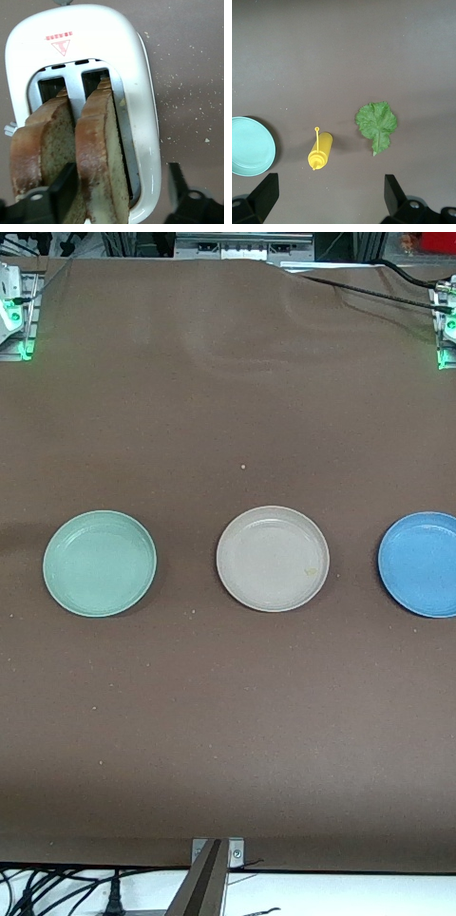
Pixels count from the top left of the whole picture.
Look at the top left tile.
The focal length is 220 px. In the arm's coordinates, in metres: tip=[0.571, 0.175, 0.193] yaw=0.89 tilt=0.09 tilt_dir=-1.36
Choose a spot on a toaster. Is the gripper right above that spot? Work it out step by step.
Toaster: pixel (134, 62)
Spot straight below the gripper: (122, 172)
Offset right in the image: about 0.007 m
Offset up in the image: about 0.078 m
Image right, in the arm's axes = (cos(yaw), sin(yaw)) = (cos(0.89), sin(0.89)) = (0.629, 0.777)
Image up, in the arm's axes = (-sin(yaw), cos(yaw)) = (-0.777, 0.629)
Move = offset right * image right + offset up * image up = 0.007 * (0.629, 0.777) + 0.078 * (-0.777, 0.629) = (-0.056, 0.055) m
Target = tip + move = (0.571, 0.175) + (-0.056, 0.055) = (0.515, 0.230) m
Distance to move = sqrt((-0.056)^2 + 0.055^2) = 0.078 m
Lined up (within 0.02 m)? 0.078 >= 0.02, so no
